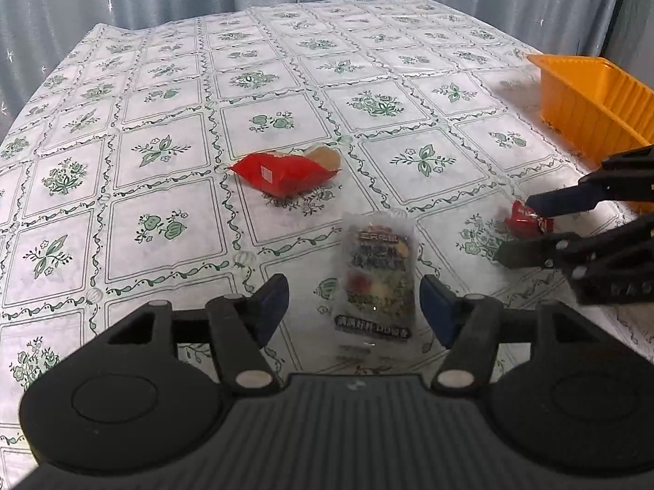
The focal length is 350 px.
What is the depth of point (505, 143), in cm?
29.6
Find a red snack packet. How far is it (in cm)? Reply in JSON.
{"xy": [524, 223], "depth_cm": 20.3}
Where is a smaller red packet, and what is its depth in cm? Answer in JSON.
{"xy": [280, 175], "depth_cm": 20.8}
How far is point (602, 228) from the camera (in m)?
0.227
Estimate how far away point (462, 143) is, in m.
0.292
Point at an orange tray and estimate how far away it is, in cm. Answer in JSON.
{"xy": [606, 113], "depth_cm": 24.2}
